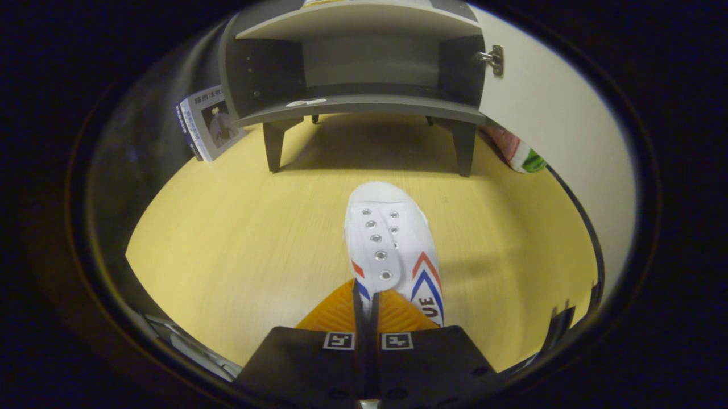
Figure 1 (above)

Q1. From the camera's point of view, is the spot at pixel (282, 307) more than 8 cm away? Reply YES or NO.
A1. YES

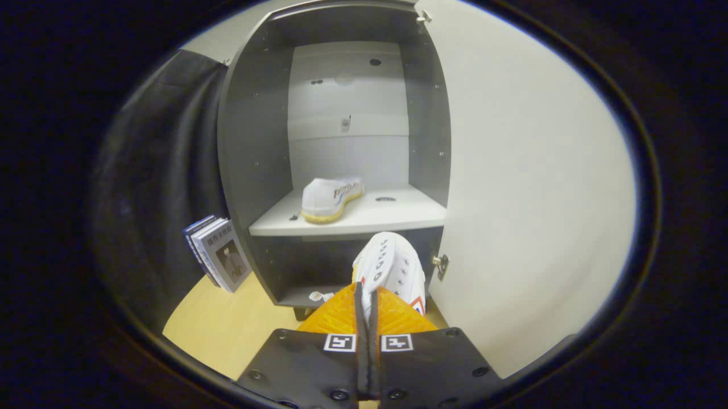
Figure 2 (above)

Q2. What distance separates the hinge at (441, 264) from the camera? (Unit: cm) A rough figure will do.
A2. Around 30 cm.

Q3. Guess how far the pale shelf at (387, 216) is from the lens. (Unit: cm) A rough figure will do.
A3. The depth is 30 cm.

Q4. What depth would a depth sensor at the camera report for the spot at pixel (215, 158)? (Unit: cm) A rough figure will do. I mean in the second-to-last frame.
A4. About 38 cm from the camera.

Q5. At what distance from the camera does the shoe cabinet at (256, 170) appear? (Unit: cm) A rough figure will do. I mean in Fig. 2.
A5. 28 cm from the camera.

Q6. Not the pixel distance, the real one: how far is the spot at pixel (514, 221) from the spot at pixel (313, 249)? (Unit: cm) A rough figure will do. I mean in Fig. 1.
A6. It comes to 31 cm.

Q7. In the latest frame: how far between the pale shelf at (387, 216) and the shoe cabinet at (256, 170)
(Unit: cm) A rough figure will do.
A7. I get 25 cm.

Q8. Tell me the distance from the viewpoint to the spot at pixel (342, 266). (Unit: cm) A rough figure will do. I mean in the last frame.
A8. 46 cm, roughly.

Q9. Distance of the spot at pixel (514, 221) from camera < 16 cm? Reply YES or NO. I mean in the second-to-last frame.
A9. NO

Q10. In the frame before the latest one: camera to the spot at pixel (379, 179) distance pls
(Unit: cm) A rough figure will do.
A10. About 30 cm from the camera.

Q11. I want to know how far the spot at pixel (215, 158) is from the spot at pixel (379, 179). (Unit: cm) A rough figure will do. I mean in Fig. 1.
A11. That's roughly 48 cm.

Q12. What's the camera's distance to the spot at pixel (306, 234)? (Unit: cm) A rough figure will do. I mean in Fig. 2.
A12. Around 28 cm.

